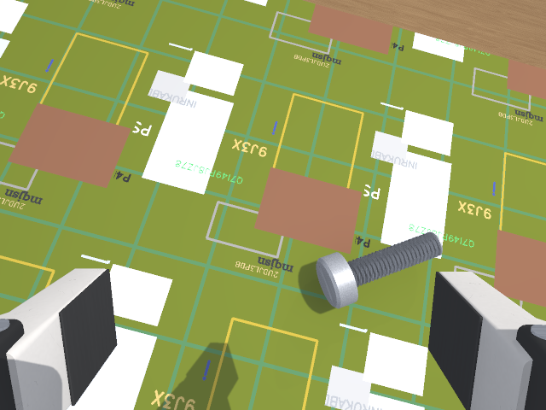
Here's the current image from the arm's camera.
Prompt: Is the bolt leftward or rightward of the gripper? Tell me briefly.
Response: right

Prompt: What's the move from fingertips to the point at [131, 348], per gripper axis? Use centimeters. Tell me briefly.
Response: 8.1 centimeters to the left, 7.7 centimeters down and 9.7 centimeters forward to get there.

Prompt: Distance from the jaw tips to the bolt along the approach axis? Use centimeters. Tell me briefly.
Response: Close to 11.6 centimeters.

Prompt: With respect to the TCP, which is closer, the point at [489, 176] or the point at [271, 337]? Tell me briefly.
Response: the point at [271, 337]

